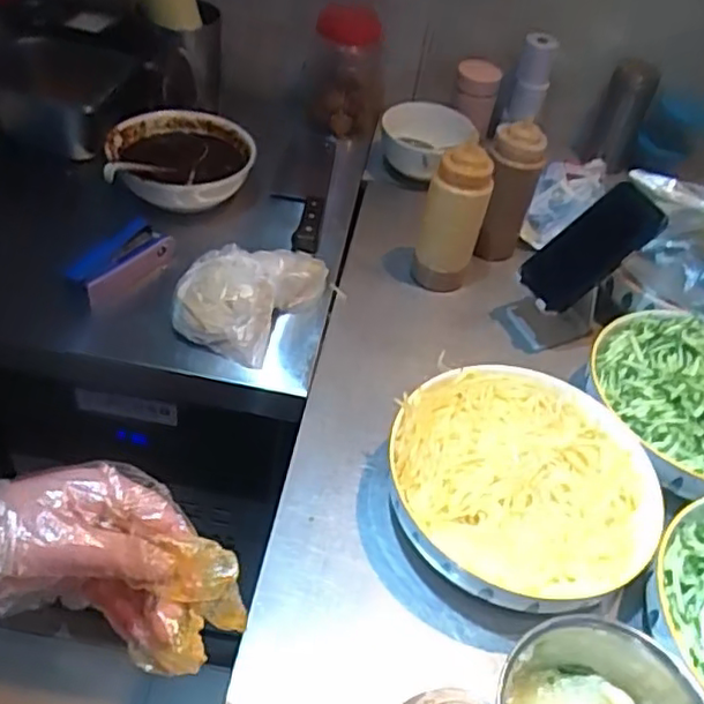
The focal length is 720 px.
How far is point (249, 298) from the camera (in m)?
0.72
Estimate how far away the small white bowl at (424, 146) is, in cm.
103.3
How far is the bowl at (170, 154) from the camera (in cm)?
90.4
